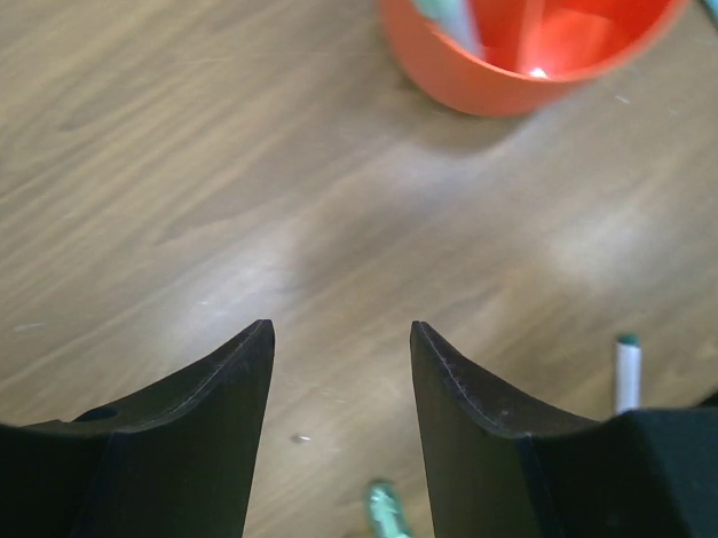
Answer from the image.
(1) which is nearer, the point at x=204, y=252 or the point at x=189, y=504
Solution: The point at x=189, y=504
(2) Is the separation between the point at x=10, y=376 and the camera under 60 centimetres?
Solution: Yes
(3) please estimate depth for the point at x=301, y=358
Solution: Around 30.8 centimetres
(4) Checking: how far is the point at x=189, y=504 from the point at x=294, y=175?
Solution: Around 24.6 centimetres
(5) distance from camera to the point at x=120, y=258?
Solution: Around 29.7 centimetres
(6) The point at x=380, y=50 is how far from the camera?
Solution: Around 29.7 centimetres
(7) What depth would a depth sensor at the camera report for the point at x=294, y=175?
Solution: Around 29.9 centimetres
